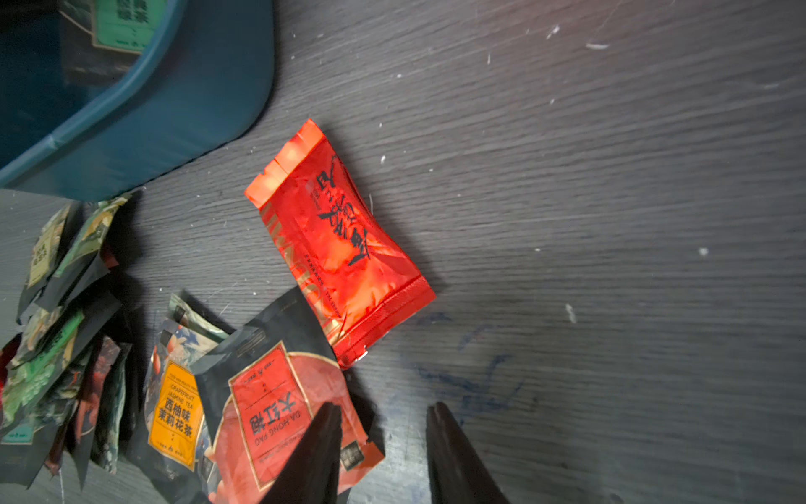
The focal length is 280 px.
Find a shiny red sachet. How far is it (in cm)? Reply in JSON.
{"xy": [339, 244], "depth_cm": 12.7}
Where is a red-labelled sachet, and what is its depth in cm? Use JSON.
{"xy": [270, 401], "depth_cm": 13.1}
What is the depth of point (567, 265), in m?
0.104
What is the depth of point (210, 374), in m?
0.152
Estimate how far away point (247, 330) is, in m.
0.149
